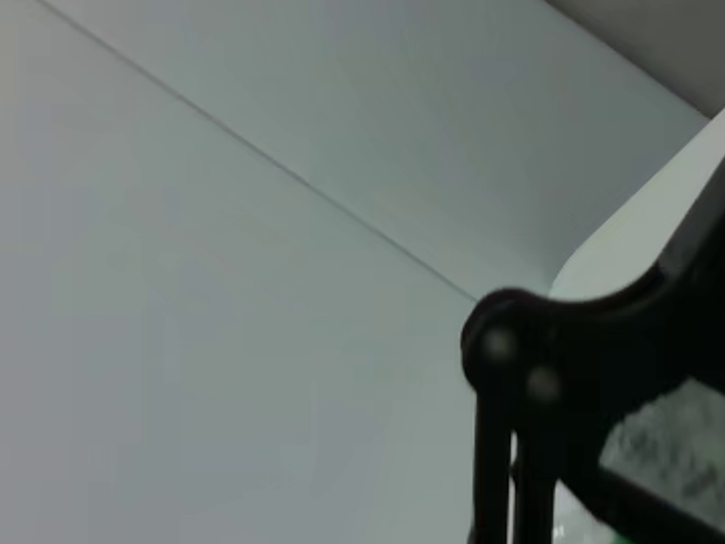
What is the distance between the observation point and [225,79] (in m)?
0.686

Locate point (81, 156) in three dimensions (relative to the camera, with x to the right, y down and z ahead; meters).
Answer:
(-0.140, -0.058, 0.608)

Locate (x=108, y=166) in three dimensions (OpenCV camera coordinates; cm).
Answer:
(-12.8, -5.3, 61.4)

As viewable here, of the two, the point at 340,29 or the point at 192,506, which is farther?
the point at 340,29

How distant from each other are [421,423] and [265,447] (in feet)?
0.313

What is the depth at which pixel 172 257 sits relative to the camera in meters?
0.607

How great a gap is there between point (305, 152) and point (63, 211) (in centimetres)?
15.9

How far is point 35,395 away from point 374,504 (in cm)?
17.2

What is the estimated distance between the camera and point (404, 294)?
679 millimetres

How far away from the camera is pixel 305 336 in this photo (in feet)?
2.054

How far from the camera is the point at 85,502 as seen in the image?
521 millimetres

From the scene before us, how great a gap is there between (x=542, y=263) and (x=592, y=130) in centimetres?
13.4

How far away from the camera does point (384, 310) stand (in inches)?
26.15

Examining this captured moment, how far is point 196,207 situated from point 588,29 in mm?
382

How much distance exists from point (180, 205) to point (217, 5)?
148 millimetres

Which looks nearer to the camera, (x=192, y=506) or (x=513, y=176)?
(x=192, y=506)

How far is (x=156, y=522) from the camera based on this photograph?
1.748ft

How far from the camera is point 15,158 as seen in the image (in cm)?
58.6

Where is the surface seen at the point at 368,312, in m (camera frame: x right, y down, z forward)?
(0.003, 0.022, 0.657)

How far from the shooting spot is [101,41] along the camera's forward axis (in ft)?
2.135
